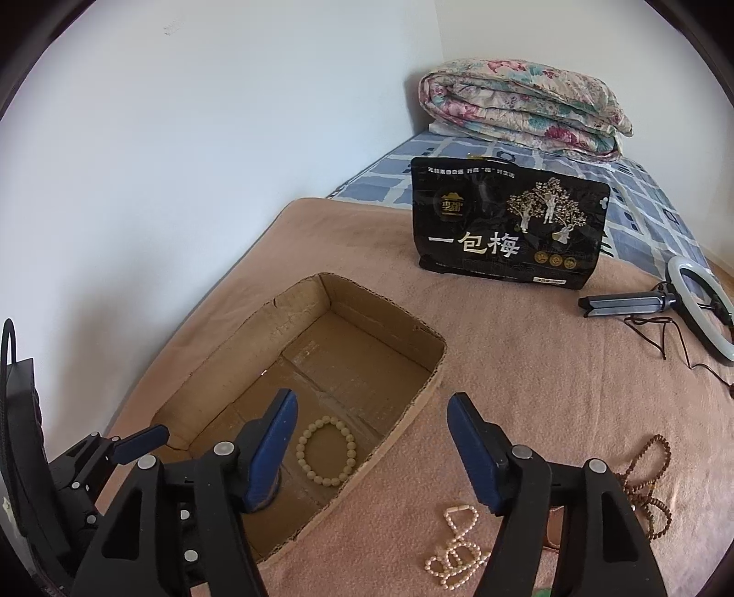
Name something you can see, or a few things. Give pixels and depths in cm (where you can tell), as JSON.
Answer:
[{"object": "folded tripod", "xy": [631, 304]}, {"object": "pearl strand", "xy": [453, 551]}, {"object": "folded floral quilt", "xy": [528, 103], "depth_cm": 58.9}, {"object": "black snack bag", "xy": [506, 224], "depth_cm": 28.4}]

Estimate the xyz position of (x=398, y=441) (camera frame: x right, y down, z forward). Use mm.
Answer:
(26, 108, 232)

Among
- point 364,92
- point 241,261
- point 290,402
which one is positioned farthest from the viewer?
point 364,92

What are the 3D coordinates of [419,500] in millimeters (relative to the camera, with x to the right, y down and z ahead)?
(41, 149, 195)

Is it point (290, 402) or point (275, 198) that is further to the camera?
point (275, 198)

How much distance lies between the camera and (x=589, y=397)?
21.6 centimetres

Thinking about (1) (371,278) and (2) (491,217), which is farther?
(1) (371,278)

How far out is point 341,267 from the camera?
39.3 centimetres

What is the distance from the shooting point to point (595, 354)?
0.24m

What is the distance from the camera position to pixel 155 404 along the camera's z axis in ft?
0.93

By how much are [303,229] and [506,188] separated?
0.34 metres

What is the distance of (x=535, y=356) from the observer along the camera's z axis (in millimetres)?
259

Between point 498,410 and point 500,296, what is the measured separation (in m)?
0.14

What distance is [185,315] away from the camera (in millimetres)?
389

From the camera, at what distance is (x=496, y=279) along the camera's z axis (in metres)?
0.34

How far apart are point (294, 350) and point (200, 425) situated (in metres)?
0.14

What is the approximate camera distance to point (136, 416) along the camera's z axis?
274 millimetres

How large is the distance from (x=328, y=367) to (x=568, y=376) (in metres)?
0.25
